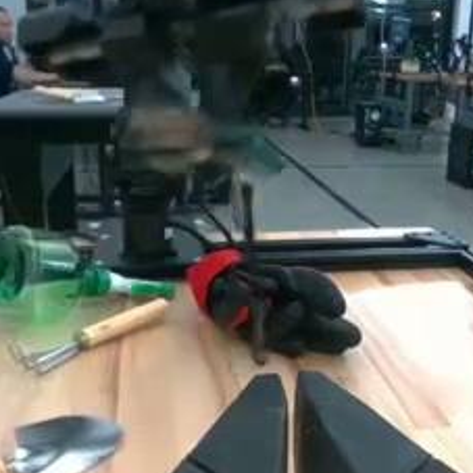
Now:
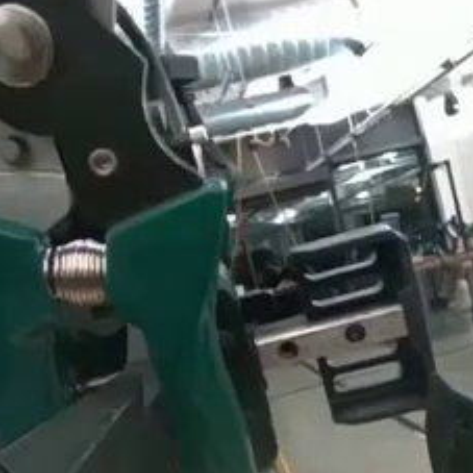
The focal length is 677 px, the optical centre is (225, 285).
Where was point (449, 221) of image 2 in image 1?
[458, 40]
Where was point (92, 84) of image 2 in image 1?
moved
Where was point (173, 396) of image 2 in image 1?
moved
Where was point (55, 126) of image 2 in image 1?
moved
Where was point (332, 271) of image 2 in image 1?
moved
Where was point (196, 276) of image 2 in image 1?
moved
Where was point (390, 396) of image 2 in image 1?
moved
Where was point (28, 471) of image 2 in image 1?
on the gripper
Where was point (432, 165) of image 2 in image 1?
out of view
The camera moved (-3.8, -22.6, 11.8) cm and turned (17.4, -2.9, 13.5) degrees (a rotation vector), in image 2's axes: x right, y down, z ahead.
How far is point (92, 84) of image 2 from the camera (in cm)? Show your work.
In image 1: it moved, so can't triangulate
Depth ≈ 10.9 cm
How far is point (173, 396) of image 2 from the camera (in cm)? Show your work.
In image 1: it moved, so can't triangulate
Depth ≈ 12.2 cm
